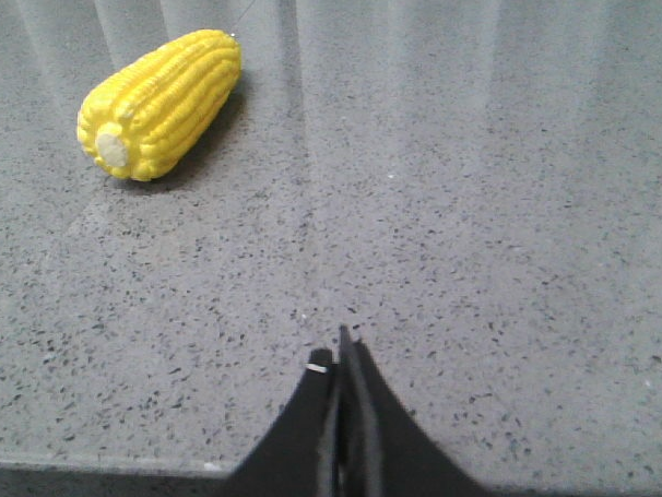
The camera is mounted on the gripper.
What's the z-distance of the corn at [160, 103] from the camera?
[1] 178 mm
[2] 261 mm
[2]

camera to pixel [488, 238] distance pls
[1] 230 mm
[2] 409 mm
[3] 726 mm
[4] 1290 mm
[1]

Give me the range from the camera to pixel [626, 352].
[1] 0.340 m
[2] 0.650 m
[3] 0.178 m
[3]

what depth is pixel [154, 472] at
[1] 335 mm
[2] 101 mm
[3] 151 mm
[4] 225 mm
[3]

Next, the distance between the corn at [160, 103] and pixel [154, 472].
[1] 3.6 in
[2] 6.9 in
[2]

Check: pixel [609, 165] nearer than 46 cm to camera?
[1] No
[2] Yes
[2]

